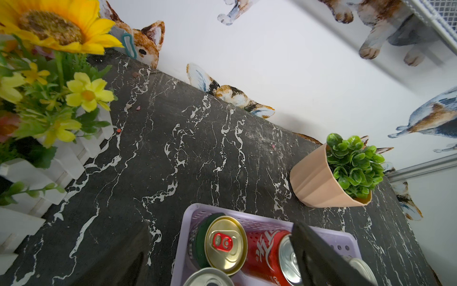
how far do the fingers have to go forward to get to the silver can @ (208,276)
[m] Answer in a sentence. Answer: The forward offset of the silver can @ (208,276) from the gripper's fingertips along the gripper's axis is 0.016 meters.
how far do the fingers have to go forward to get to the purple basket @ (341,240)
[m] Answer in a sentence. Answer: The forward offset of the purple basket @ (341,240) from the gripper's fingertips along the gripper's axis is 0.138 meters.
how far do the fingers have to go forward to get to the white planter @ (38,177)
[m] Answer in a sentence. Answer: The forward offset of the white planter @ (38,177) from the gripper's fingertips along the gripper's axis is 0.070 meters.
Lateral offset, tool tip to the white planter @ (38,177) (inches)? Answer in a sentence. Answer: The side offset from the fingertips to the white planter @ (38,177) works out to 7.6 inches left.
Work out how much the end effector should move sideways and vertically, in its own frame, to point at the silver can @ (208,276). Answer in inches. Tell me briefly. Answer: Move the gripper 0.5 inches left and 3.3 inches down.
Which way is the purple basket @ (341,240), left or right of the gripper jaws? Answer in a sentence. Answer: With respect to the fingers, the purple basket @ (341,240) is located on the right.
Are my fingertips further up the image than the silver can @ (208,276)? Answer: Yes.
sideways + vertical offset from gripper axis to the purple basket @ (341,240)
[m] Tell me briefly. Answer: Shift 0.239 meters right and 0.227 meters down.
